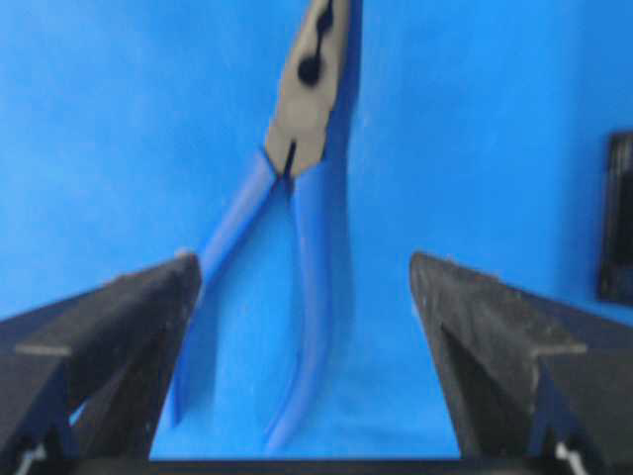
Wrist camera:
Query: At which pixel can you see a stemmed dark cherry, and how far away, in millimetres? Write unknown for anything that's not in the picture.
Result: unknown
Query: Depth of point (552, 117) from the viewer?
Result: The range from the camera to point (552, 117) is 194 mm.
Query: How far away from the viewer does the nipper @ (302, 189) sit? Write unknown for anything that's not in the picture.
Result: From the lens, the nipper @ (302, 189) is about 193 mm away.
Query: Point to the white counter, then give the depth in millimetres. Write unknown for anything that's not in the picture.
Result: unknown
